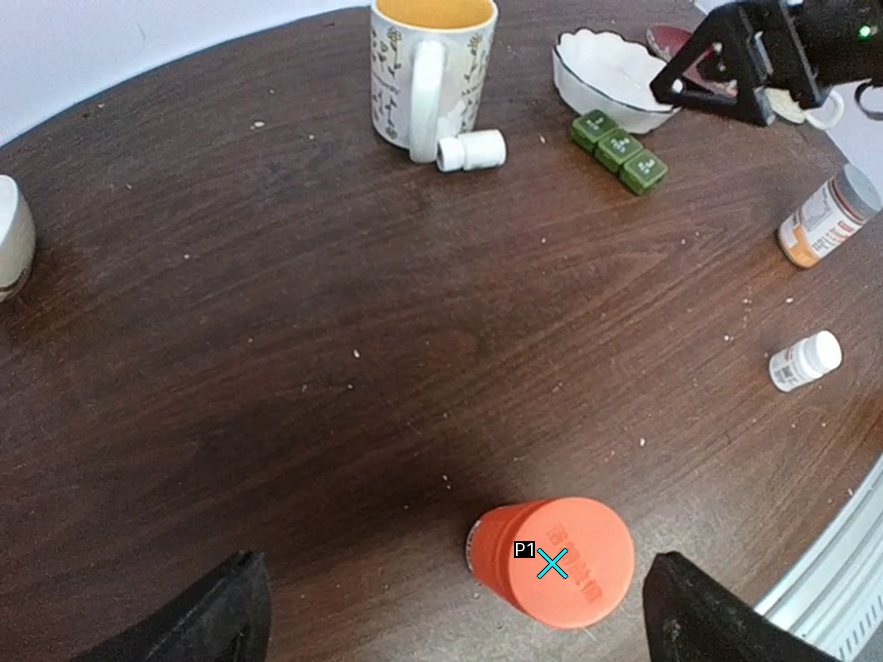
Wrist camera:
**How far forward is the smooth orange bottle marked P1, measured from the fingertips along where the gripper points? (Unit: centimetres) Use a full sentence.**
The forward offset of the smooth orange bottle marked P1 from the gripper's fingertips along the approach axis is 4.5 cm.

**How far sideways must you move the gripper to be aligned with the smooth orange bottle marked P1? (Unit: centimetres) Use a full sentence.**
The left/right displacement of the smooth orange bottle marked P1 relative to the tool tip is 3.4 cm to the right.

